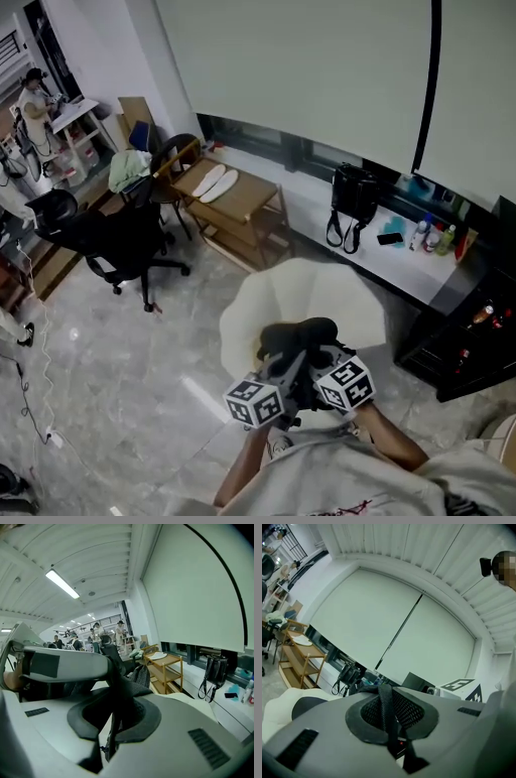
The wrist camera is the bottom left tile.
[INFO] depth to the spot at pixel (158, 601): 1.39 metres
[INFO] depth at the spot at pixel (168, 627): 1.38 metres
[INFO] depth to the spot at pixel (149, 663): 1.52 metres
